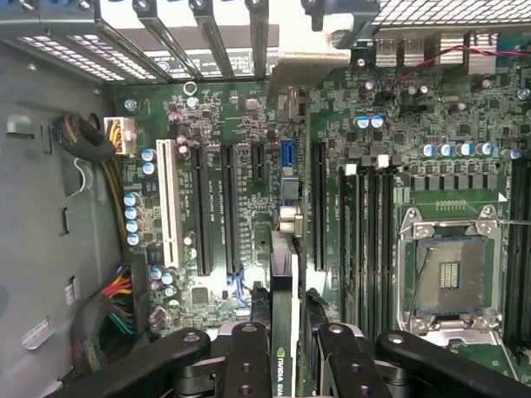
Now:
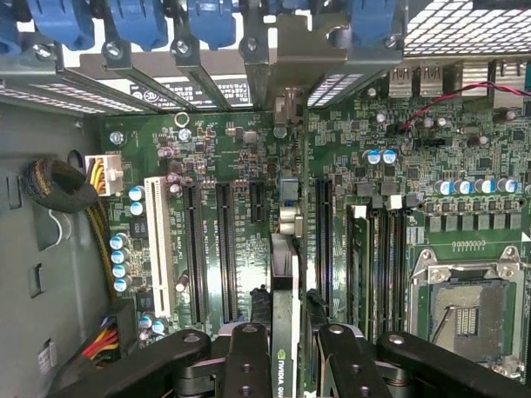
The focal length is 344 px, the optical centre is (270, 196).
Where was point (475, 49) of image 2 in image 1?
[450, 19]
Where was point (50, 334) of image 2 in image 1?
[74, 272]
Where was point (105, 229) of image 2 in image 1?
[120, 188]
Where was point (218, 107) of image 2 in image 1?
[224, 76]
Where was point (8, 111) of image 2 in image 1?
[42, 68]
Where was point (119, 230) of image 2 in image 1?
[132, 190]
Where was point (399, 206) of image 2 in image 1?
[386, 164]
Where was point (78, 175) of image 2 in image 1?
[98, 133]
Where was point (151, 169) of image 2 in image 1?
[161, 133]
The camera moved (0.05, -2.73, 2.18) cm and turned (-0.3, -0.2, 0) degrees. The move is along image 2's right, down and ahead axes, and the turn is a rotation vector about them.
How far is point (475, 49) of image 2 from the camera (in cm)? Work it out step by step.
In image 1: (450, 19)
Lens distortion: small
With the camera's turn undone = (450, 19) rotated by (0.3, 0.2, 0) degrees = (452, 16)
Parallax in y = 16 - 49 = -33 px
Pixels from centre = 16 - 196 = -180 px
Depth = (focal length × move down - pixels from centre × move ahead) / parallax = (344 × (-2.73) - (-180) × 2.18) / (-33) = (-939.12 - (-392.4)) / (-33) = -546.72 / (-33) = 16.6 cm
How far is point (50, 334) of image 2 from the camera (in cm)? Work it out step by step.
In image 1: (74, 272)
Lens distortion: small
With the camera's turn undone = (74, 272) rotated by (0.3, 0.2, 0) degrees = (76, 270)
Parallax in y = 270 - 334 = -64 px
Pixels from centre = 270 - 196 = 74 px
Depth = (focal length × move down - pixels from centre × move ahead) / parallax = (344 × (-2.73) - 74 × 2.18) / (-64) = (-939.12 - 161.32) / (-64) = -1100.44 / (-64) = 17.2 cm
